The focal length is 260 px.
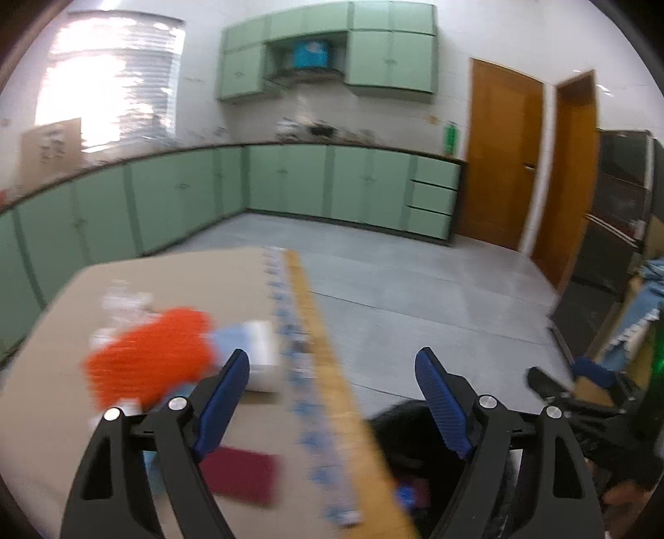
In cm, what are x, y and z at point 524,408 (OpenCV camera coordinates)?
(74.4, 48.8, 68.2)

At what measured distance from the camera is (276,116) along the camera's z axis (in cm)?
245.5

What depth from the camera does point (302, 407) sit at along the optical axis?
22.2 cm

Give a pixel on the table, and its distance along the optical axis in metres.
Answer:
[124,282], 0.377 metres

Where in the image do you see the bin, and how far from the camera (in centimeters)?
(410,447), 46.0 centimeters

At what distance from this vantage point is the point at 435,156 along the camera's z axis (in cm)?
175.6

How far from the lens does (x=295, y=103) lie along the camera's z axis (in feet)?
7.625

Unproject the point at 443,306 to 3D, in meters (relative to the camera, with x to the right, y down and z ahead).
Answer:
(0.597, 0.130, 1.281)

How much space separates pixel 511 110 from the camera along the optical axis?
1.636 meters

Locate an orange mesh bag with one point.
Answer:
(150, 360)

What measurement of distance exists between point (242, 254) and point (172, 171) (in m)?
1.650

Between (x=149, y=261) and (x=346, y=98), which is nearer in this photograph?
(x=149, y=261)

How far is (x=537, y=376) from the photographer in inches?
5.86

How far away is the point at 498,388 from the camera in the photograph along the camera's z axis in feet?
2.586

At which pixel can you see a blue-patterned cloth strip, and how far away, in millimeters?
(299, 373), 257 millimeters

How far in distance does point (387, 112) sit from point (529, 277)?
2.058m

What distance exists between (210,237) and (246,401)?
2.025 m

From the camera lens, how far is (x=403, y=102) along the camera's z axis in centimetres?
201.1

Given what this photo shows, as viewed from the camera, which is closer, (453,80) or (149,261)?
(149,261)

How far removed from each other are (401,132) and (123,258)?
8.743 ft

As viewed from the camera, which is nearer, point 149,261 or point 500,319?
point 149,261
